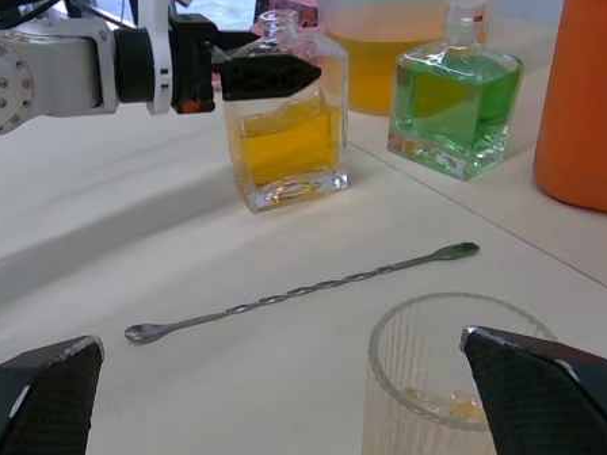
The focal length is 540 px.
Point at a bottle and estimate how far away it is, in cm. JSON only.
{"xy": [457, 87], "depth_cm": 41.8}
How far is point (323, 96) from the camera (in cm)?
40.2
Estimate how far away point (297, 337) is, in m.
0.33
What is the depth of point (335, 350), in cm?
32.2
